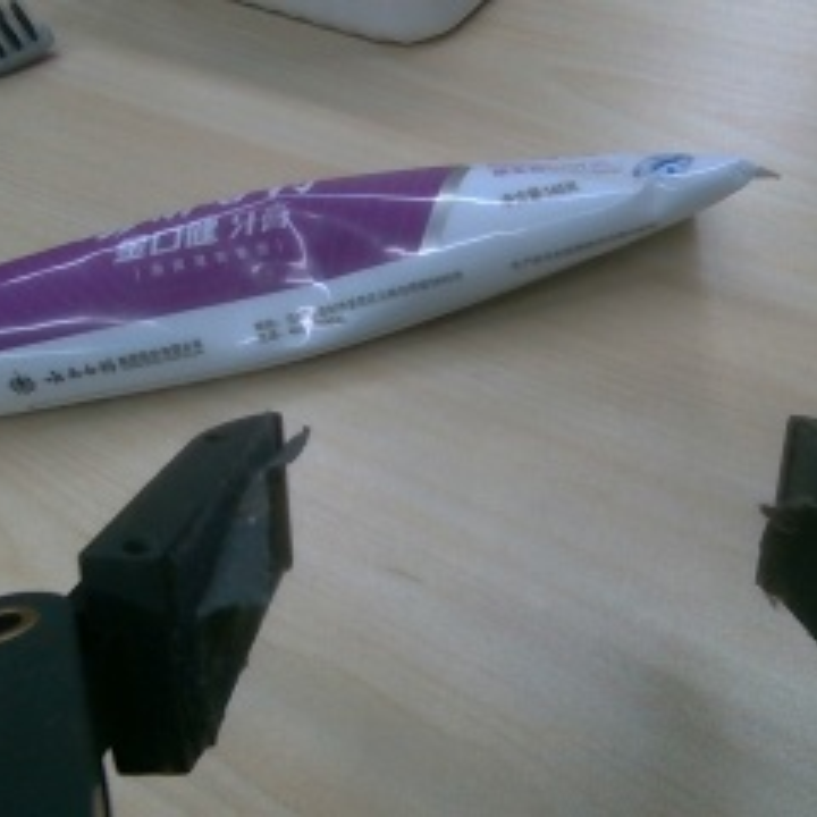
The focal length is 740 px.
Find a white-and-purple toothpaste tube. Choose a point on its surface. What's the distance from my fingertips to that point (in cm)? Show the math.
Where the fingertips would meet: at (520, 451), depth ~ 11.2 cm
White-and-purple toothpaste tube: at (243, 284), depth ~ 15.5 cm
Ahead = object depth - fingertip depth = 15.5 - 11.2 = 4.3 cm
Right of the fingertips ~ -5.4 cm
Down from the fingertips ~ -3.2 cm
Total distance = sqrt(ahead**2 + right**2 + down**2) = sqrt(4.3**2 + (-5.4)**2 + (-3.2)**2) = 7.6 cm
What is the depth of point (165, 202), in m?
0.205
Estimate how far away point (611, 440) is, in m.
0.156
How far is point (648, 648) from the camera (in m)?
0.133
